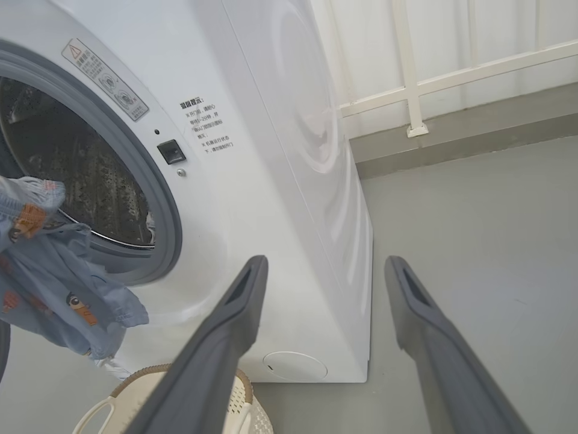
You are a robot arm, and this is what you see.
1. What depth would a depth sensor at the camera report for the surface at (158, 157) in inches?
11.7
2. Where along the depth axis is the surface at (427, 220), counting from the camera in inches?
28.1
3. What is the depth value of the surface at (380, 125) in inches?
39.2
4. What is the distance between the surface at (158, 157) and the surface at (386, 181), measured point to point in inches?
30.1
